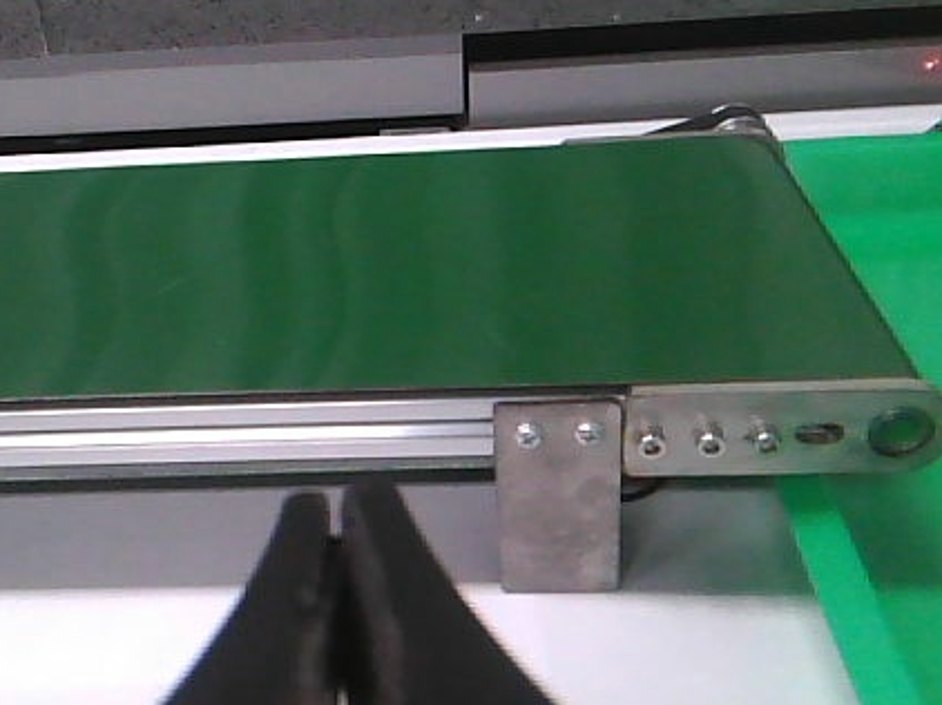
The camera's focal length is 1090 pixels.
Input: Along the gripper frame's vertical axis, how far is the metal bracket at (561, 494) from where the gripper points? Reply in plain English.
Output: The up/down move of the end effector in its own frame that lines it up with the metal bracket at (561, 494) is 89 mm down.
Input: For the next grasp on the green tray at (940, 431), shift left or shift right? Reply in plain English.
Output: To line up with the green tray at (940, 431), the gripper must shift right.
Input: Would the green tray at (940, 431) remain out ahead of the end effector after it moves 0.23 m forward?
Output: no
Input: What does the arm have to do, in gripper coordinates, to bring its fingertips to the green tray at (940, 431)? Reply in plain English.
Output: The fingertips will meet the green tray at (940, 431) after a gripper-frame move of 149 mm right, 61 mm down and 141 mm forward.
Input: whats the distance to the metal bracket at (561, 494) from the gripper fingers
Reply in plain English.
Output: The separation between the fingertips and the metal bracket at (561, 494) measures 191 mm.
